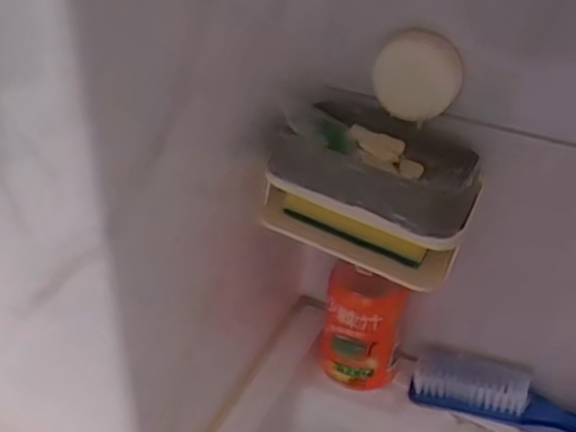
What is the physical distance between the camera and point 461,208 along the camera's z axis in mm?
381

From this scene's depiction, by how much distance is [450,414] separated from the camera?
20.13 inches

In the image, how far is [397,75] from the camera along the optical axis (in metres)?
0.428

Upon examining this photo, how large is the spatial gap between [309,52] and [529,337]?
0.269m

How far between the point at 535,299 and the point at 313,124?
21.3cm

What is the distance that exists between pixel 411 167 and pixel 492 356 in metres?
0.187

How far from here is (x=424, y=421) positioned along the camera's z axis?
50.9 cm

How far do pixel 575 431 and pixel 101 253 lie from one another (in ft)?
1.253

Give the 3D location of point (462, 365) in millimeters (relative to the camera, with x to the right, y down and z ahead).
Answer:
(136, 116, 518)

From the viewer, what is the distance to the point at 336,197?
0.402m

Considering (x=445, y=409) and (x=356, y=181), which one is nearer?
(x=356, y=181)

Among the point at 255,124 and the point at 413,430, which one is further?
the point at 413,430

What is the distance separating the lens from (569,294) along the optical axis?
476 millimetres

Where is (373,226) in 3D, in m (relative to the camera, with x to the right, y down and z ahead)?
(0.052, 0.006, 0.409)

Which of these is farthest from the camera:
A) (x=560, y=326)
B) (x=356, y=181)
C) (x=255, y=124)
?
(x=560, y=326)

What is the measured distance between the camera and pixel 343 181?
1.281ft

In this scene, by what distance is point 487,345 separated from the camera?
0.523 m

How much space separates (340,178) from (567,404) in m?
0.278

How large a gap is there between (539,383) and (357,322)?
0.154 metres

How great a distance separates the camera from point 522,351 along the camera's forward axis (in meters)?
0.513

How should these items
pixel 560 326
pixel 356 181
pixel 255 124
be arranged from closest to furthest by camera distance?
pixel 356 181 < pixel 255 124 < pixel 560 326

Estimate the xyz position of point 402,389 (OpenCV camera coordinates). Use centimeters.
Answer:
(9.3, 14.0, 54.0)

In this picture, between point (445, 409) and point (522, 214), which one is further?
point (445, 409)
